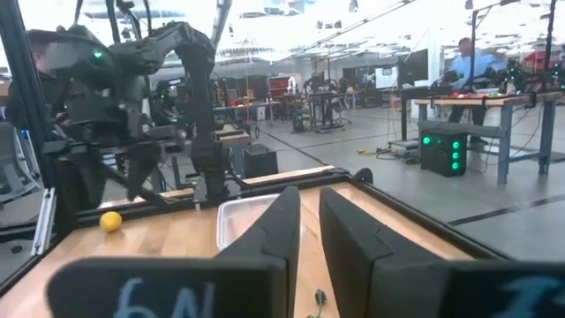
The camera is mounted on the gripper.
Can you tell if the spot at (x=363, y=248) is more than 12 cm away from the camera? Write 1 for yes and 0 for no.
0
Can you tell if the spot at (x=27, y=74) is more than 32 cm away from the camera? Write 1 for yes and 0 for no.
1
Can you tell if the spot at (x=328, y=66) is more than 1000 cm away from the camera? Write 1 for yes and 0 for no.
0
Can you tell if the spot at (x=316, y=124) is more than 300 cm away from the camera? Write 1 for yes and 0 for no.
1
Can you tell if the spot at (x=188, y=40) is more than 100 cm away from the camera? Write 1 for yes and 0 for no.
0
